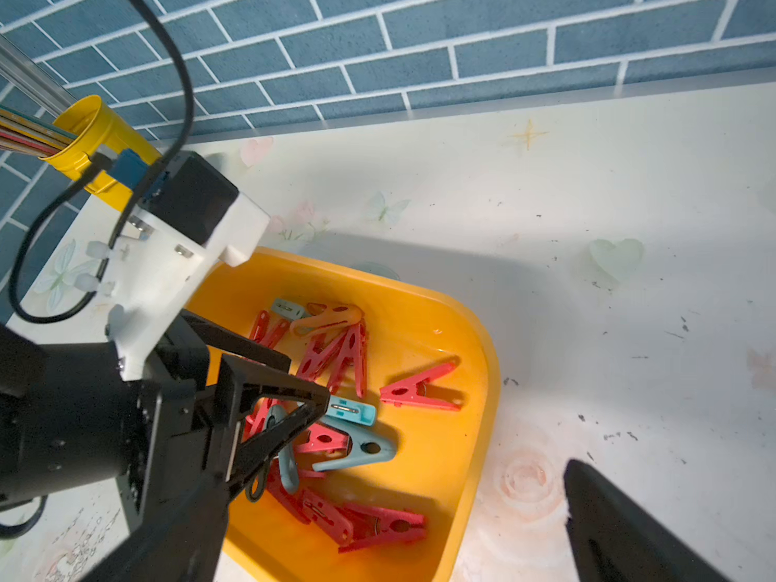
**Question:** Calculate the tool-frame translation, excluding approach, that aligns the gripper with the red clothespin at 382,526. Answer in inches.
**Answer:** Go 0.1in to the left and 5.4in down.

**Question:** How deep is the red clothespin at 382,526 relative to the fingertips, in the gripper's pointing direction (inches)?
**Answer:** Roughly 2.7in ahead of the tips.

